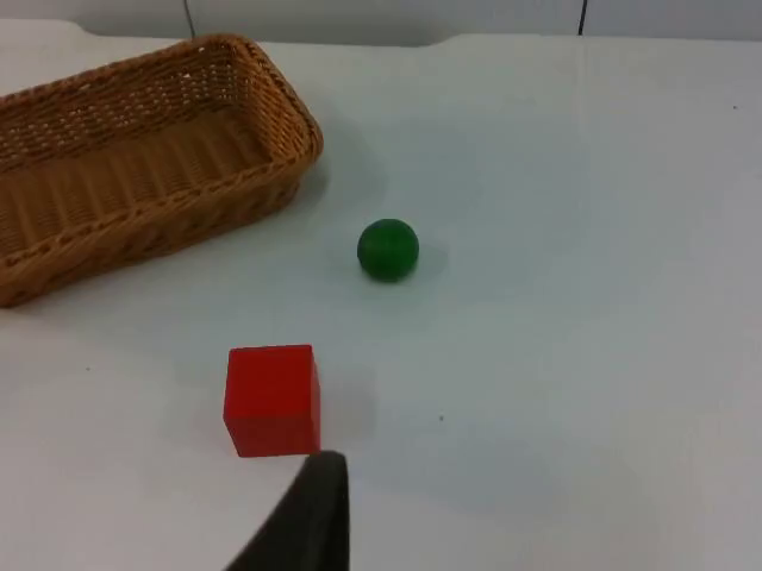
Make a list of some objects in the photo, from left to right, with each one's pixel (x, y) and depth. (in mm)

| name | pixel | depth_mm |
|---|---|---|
| brown wicker basket | [166, 151] | 608 |
| red cube | [272, 402] | 400 |
| green ball | [387, 250] | 492 |

